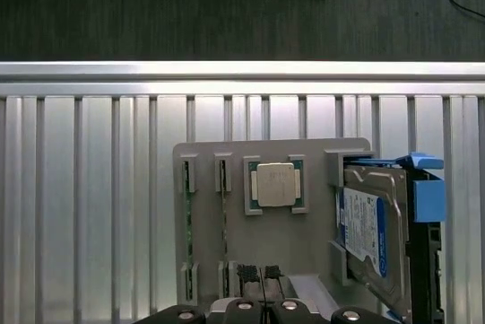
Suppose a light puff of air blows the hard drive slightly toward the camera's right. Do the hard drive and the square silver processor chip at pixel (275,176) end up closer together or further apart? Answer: further apart
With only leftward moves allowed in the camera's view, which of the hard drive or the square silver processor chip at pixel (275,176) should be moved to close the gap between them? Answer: the hard drive
